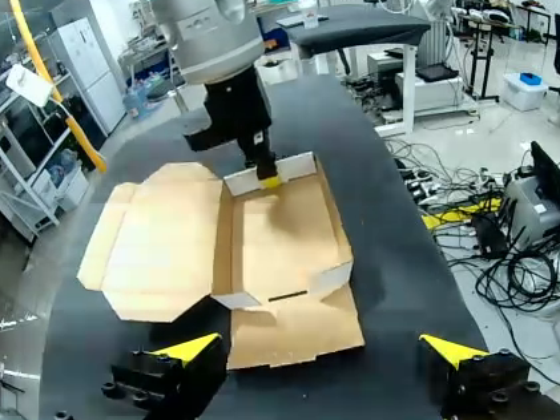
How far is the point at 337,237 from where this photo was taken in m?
0.324

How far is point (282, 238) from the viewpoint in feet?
1.149

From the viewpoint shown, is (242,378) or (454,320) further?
(242,378)

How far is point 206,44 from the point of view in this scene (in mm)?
230

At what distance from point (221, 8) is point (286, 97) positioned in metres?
0.443

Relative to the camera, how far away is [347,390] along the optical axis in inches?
8.37

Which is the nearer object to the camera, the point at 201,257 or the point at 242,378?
the point at 242,378

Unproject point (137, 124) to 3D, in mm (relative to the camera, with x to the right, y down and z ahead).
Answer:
(-1956, -1189, 3360)

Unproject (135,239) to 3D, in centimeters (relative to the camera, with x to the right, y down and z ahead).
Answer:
(-17.8, 3.2, 31.0)

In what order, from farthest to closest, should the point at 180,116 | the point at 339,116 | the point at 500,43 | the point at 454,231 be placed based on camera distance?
the point at 500,43, the point at 454,231, the point at 180,116, the point at 339,116

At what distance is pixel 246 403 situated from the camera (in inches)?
8.99

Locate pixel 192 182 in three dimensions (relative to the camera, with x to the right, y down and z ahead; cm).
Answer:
(-12.5, -4.0, 38.6)

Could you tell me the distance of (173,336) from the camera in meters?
0.301

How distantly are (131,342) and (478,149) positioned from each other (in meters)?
1.876

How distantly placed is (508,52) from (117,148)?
18.098ft

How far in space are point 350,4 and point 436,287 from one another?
7.387 ft

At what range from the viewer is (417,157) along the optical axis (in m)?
1.480

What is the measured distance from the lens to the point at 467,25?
2.937 m

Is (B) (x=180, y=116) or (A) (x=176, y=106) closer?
(B) (x=180, y=116)

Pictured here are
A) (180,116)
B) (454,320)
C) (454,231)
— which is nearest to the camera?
(454,320)

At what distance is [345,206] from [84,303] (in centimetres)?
46.1

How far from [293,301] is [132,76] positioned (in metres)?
4.864

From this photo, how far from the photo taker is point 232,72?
0.262 metres
